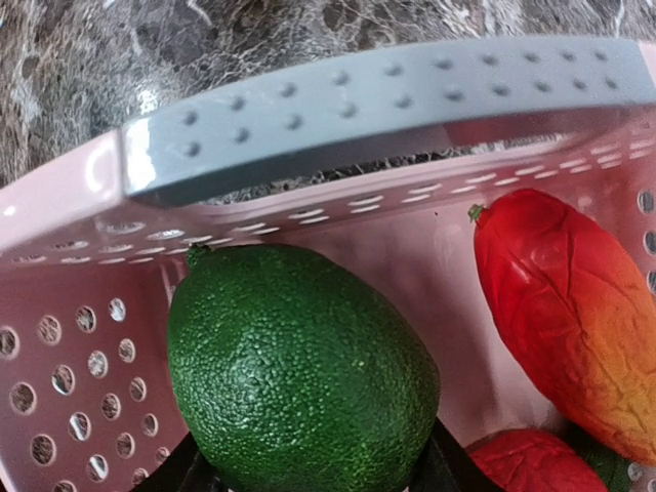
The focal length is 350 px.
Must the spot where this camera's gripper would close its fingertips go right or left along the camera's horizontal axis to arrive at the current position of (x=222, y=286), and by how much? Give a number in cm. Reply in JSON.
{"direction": "left", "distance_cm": 2.0}

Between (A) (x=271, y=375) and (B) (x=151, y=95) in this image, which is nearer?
(A) (x=271, y=375)

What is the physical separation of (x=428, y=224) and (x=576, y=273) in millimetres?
54

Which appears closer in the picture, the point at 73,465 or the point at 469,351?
the point at 73,465

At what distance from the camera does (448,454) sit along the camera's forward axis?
0.07 m

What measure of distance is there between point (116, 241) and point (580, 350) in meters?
0.11

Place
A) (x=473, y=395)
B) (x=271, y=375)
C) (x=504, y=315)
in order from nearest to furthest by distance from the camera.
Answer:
1. (x=271, y=375)
2. (x=504, y=315)
3. (x=473, y=395)

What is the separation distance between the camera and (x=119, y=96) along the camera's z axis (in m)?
0.13

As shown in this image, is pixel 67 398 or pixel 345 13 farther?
pixel 345 13

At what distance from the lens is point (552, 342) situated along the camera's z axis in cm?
7.3

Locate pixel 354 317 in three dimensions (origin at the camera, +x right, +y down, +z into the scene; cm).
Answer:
(0.7, 1.4, 7.0)

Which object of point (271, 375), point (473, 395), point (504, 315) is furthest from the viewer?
point (473, 395)

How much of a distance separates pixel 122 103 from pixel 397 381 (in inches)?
5.90

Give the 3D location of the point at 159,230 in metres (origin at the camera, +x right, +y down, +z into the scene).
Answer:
(-0.032, -0.003, 0.066)

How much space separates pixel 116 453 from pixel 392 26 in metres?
0.18

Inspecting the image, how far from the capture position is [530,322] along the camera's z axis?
0.08 m

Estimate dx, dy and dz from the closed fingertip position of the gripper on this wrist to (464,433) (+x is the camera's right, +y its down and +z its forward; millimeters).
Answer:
(56, 19, 20)

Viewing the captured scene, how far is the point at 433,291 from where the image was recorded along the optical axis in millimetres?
115

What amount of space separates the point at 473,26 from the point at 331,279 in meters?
0.12

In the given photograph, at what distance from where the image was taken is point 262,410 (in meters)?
0.06

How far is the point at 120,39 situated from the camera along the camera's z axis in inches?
5.06

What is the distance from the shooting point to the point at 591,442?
8.1 centimetres

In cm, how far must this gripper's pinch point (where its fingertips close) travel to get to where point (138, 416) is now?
6.4

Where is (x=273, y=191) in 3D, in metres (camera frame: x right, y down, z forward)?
(-0.016, -0.020, 0.124)

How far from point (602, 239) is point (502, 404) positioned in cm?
7.5

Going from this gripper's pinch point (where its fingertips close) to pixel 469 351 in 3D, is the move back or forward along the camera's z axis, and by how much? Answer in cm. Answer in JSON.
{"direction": "forward", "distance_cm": 2.0}

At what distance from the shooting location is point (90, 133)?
13.1cm
